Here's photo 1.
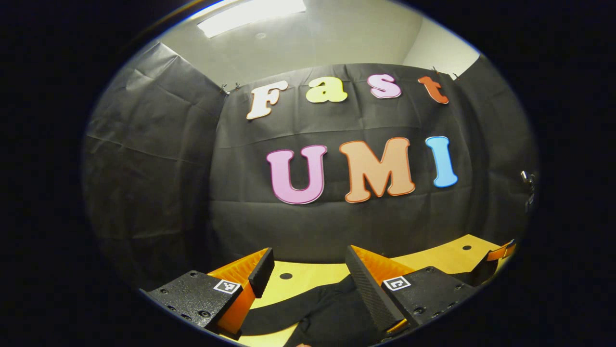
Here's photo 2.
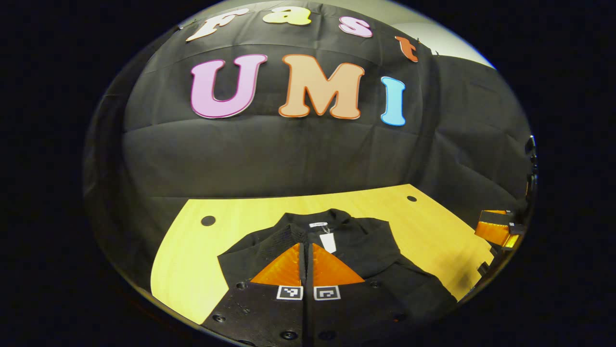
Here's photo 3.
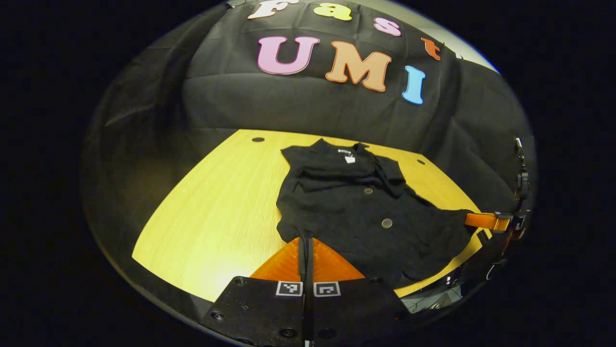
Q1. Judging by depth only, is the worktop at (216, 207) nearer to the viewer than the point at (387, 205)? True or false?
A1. True.

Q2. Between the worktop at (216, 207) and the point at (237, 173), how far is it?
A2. 5.2 inches.

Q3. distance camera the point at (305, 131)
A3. 29.8 inches.

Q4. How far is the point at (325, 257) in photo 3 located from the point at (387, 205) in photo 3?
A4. 10.3 inches.

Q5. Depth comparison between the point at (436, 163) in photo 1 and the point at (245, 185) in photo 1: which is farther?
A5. The point at (245, 185) in photo 1.

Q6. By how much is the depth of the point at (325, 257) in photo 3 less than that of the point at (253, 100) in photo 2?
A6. 13.2 inches.

